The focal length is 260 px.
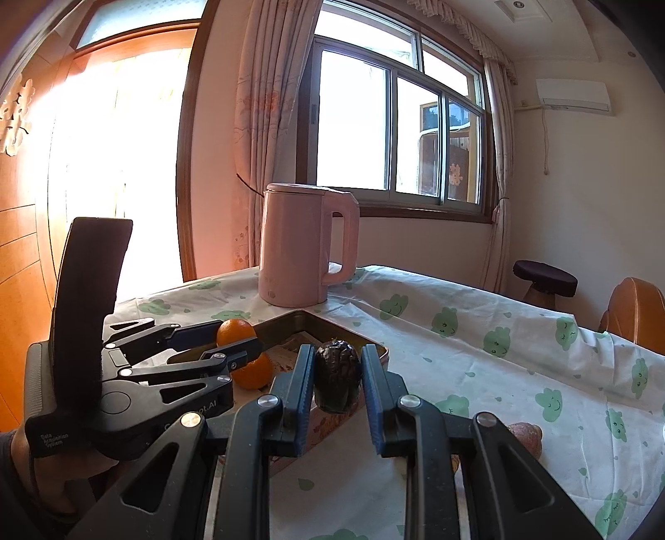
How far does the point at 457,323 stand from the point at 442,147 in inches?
67.98

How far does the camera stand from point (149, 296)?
15.39 inches

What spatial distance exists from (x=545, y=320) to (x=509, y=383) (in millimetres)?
130

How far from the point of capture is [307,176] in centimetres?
112.8

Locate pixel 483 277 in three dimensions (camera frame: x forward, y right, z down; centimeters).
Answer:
(210.2, 138.4, -8.5)

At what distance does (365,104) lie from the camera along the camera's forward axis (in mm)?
1227

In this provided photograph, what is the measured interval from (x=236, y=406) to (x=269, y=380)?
49 millimetres

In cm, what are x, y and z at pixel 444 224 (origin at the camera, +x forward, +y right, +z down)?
(167.6, 78.0, -44.3)

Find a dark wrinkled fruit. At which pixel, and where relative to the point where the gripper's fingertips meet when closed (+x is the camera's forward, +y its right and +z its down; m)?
[336, 379], offset (-0.020, 0.000, 0.005)

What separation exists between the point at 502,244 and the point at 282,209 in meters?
2.179

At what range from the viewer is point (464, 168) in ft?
5.884

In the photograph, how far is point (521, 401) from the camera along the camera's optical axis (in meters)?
0.222

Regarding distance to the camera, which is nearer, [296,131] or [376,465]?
[376,465]

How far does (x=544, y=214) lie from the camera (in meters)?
1.695

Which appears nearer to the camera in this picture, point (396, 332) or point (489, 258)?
point (396, 332)

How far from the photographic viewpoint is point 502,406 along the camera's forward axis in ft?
0.721

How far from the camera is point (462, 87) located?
159.1cm

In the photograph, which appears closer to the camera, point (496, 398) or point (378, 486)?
point (378, 486)
